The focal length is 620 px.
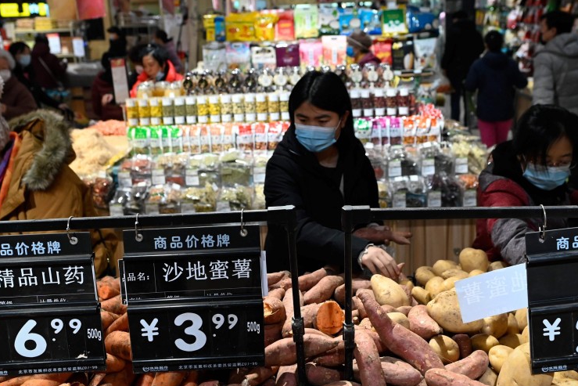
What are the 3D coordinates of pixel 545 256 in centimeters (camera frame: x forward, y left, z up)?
(130, -54, -13)

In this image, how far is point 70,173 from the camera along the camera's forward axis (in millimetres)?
3071

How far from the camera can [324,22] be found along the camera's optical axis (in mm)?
8993

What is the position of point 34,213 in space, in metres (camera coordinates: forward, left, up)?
(2.94, 1.18, -0.09)

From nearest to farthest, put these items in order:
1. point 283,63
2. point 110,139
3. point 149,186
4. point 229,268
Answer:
point 229,268 < point 149,186 < point 110,139 < point 283,63

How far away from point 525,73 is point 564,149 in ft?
25.5

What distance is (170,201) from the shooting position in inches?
150

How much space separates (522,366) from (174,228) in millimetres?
862

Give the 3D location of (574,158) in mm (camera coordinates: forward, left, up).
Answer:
(2090, -981, 118)

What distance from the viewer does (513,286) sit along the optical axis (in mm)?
1318

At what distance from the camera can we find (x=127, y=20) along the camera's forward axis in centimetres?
1352

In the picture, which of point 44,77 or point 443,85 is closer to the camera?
point 443,85

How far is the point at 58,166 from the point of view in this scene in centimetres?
293

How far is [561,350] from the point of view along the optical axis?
1345mm

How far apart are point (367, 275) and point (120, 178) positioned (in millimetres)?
2449

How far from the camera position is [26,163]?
2.92 meters

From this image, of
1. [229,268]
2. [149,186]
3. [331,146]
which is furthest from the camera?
[149,186]

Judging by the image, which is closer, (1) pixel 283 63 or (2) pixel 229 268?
(2) pixel 229 268

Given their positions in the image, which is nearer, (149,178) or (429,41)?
(149,178)

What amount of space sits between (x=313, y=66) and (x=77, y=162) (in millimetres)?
2300

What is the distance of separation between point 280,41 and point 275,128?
4611mm

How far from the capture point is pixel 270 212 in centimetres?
136

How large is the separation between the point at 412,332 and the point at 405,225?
226cm
